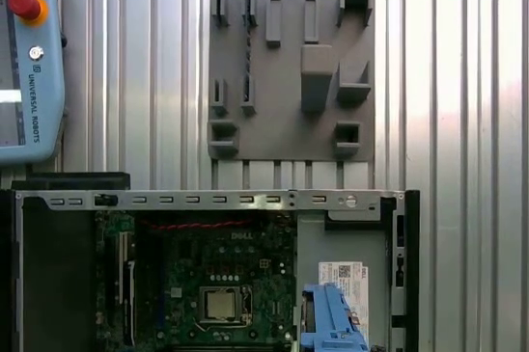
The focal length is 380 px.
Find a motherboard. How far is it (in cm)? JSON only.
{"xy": [196, 286], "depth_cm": 46.7}
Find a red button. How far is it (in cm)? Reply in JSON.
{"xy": [24, 4], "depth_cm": 42.5}
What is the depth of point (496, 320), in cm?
48.9
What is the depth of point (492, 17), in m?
0.487
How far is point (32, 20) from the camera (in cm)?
43.9
